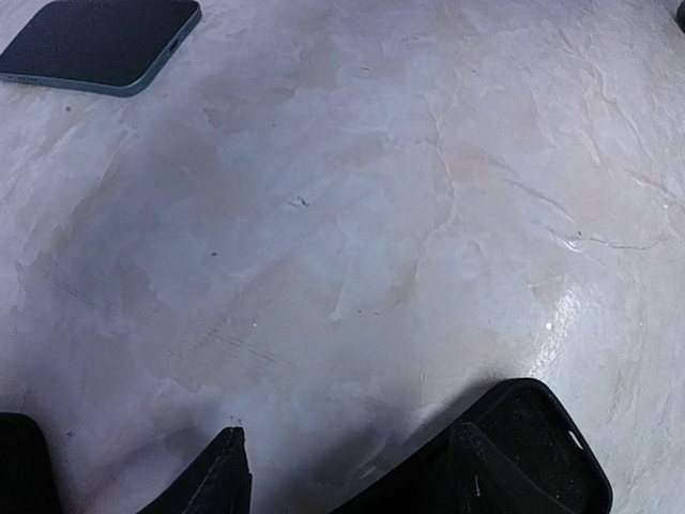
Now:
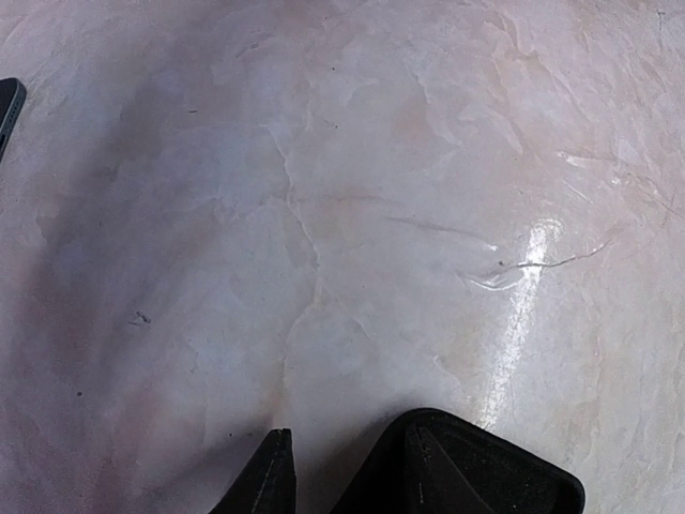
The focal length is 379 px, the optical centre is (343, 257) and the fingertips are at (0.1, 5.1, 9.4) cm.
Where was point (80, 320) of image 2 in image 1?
[236, 193]
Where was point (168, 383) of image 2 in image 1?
[312, 257]
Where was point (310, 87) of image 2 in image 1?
[457, 78]
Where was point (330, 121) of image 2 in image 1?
[470, 105]
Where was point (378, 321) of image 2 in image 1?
[492, 247]
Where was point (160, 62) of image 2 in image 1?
[336, 27]
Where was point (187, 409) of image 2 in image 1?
[325, 282]
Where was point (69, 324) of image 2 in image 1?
[221, 195]
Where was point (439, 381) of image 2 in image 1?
[530, 305]
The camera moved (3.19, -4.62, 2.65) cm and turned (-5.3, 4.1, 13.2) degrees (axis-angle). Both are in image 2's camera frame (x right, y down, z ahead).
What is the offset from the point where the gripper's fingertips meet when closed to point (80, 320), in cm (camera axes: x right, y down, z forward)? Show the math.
Match in image 1: (236, 193)
Lens distortion: too large to triangulate
Depth ≈ 10.3 cm
Right of the camera ≈ -8.7 cm
Down from the camera ≈ 2.1 cm
Offset = (right, down, depth) − fingertips = (-8.7, 2.1, 10.3) − (0.1, 5.1, 9.4) = (-8.8, -3.0, 0.9) cm
Between the fingers? no
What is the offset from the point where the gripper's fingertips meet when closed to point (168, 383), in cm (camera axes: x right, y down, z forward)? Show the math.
Match in image 1: (312, 257)
Lens distortion: too large to triangulate
Depth ≈ 10.1 cm
Right of the camera ≈ -5.3 cm
Down from the camera ≈ 3.8 cm
Offset = (right, down, depth) − fingertips = (-5.3, 3.8, 10.1) − (0.1, 5.1, 9.4) = (-5.4, -1.3, 0.7) cm
Between the fingers? no
